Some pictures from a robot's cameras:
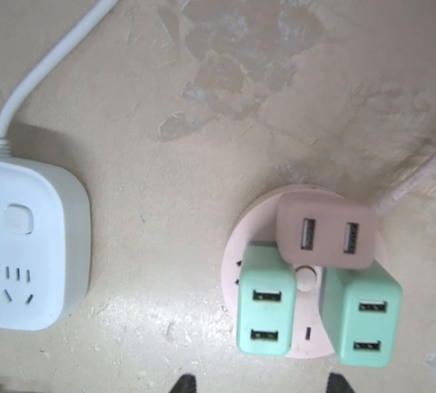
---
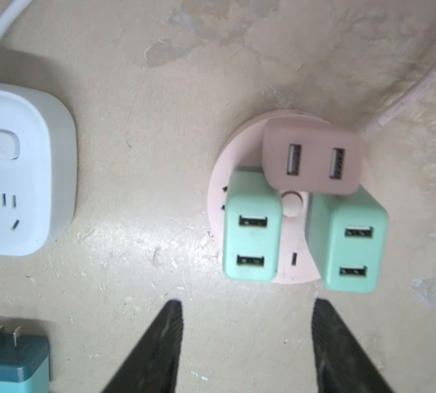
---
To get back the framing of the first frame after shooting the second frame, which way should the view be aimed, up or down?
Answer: up
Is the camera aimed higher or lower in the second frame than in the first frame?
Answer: lower
